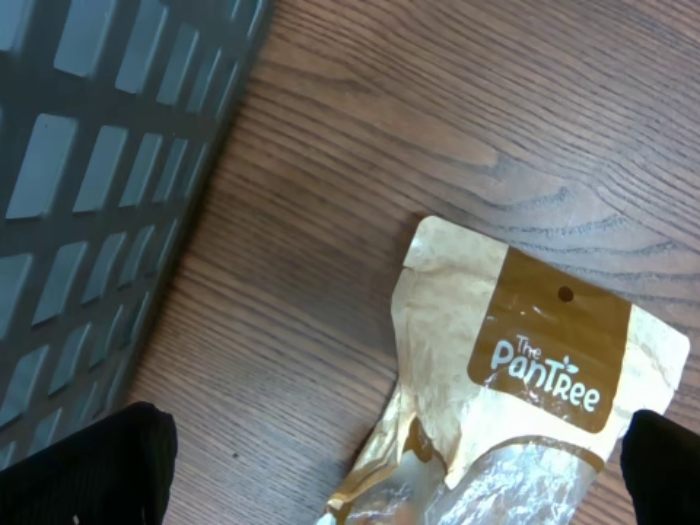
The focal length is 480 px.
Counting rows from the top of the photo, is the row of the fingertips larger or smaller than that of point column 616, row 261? larger
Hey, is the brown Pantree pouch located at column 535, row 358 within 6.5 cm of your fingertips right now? no
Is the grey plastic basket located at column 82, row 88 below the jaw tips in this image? no
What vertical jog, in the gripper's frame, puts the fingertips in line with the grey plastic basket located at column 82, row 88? 6.1 cm up
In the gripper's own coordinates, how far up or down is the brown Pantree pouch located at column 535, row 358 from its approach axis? 5.8 cm down
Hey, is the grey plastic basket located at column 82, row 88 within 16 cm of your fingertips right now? yes
